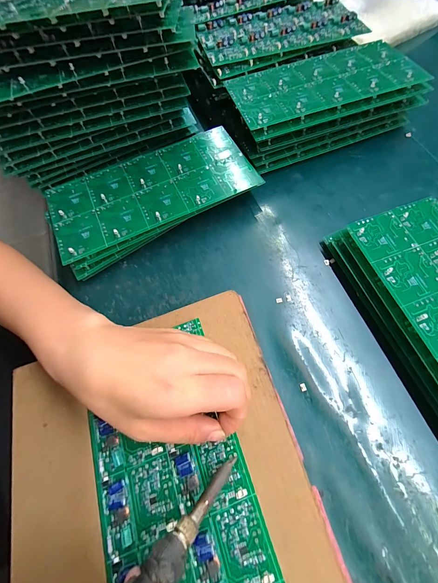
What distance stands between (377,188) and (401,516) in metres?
0.323

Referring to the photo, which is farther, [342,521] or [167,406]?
[342,521]

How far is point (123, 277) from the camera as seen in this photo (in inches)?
12.31

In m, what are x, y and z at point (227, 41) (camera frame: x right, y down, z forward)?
(0.012, -0.347, 0.338)

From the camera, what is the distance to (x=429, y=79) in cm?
28.8

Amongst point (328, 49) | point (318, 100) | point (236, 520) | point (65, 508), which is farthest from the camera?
point (328, 49)

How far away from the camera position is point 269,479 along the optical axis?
228 mm

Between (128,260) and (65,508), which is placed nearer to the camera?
(65,508)

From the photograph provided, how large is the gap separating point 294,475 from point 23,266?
289 millimetres

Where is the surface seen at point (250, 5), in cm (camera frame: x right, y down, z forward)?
(5.0, -44.9, 37.5)

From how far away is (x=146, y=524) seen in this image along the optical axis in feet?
0.703

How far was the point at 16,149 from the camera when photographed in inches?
11.78

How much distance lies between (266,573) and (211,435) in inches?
3.48

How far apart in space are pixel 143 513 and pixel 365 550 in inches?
6.44

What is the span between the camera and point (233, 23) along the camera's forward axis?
35.9 centimetres

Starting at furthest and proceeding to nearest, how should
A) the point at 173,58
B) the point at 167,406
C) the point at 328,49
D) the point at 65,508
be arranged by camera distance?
the point at 328,49 > the point at 173,58 > the point at 65,508 > the point at 167,406

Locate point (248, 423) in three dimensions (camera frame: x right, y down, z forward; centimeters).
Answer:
(2.5, 10.5, 24.2)

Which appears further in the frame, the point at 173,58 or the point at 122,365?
the point at 173,58

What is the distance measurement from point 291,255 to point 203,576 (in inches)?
10.40

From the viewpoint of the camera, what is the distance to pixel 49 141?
0.986ft

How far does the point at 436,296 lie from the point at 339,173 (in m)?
0.192

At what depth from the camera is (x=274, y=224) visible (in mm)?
322

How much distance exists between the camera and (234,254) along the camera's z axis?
315 mm
